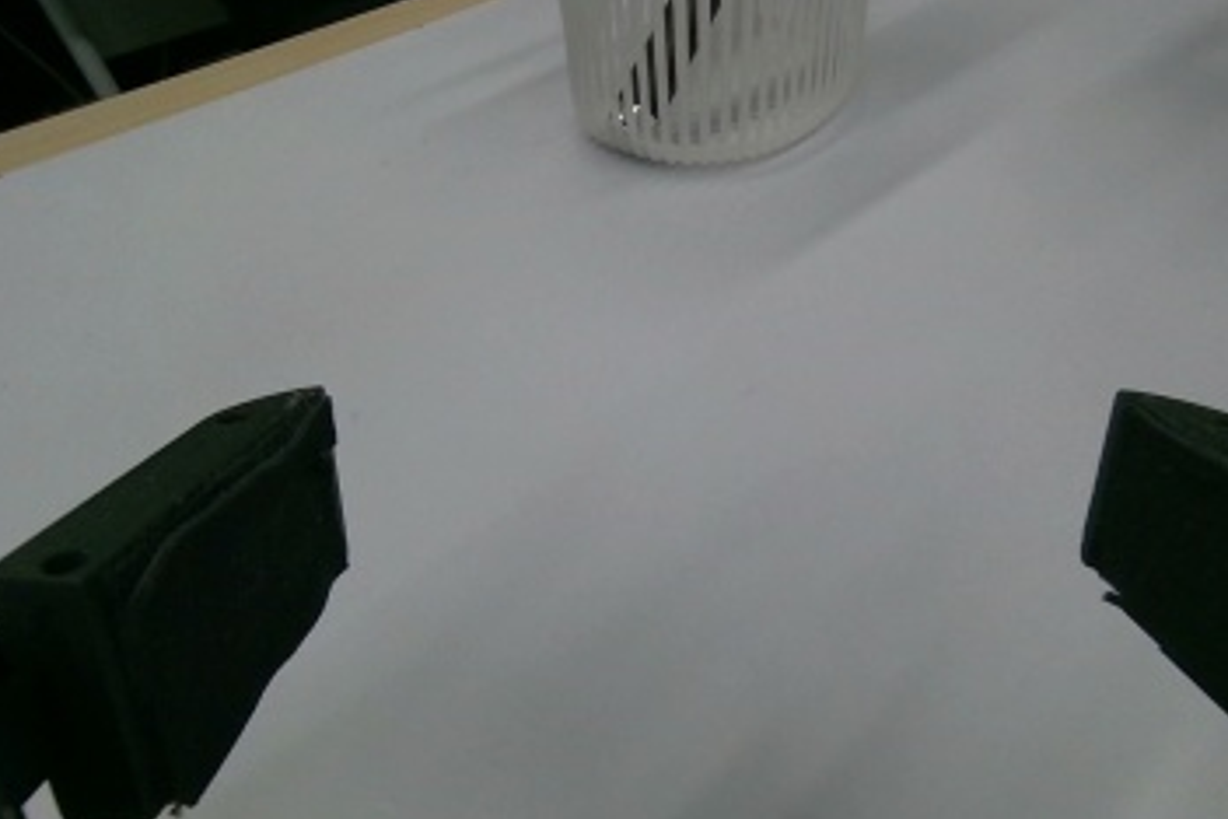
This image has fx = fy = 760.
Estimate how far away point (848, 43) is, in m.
0.292
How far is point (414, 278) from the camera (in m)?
0.252
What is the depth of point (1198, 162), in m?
0.284
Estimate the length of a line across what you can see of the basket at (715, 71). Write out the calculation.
Actual size: about 11.4 cm
Opposite edges: (572, 80), (855, 80)
Size in pixels = 855 - 572 = 283 px
